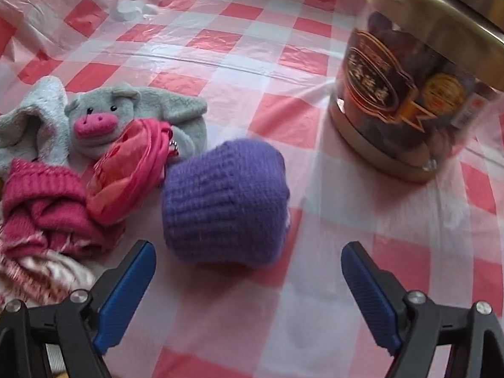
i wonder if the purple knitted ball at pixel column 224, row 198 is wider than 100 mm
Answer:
no
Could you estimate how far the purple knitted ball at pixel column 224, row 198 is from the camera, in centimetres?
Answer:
around 11.3 cm
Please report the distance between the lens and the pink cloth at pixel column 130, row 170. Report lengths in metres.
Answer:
around 0.127 m
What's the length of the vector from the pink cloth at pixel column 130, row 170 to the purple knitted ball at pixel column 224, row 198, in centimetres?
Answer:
around 5.5 cm
